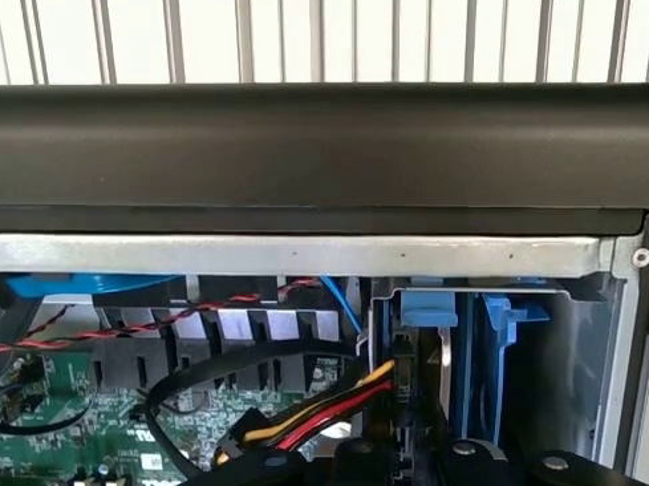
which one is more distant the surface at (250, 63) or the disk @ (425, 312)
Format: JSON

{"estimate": "surface at (250, 63)"}

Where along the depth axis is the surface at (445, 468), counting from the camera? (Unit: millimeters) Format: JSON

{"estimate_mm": 98}

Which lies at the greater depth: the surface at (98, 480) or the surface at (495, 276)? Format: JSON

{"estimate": "surface at (98, 480)"}

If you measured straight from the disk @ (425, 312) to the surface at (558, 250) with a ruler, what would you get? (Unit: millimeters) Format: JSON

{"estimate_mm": 40}

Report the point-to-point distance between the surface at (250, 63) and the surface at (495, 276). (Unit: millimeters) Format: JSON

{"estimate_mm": 219}

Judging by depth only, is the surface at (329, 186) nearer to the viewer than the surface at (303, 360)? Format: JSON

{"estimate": true}

